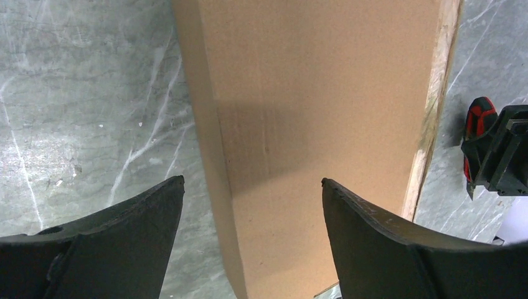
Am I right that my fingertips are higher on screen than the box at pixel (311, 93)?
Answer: Nope.
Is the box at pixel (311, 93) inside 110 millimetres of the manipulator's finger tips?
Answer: Yep.
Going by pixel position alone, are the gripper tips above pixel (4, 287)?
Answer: Yep.
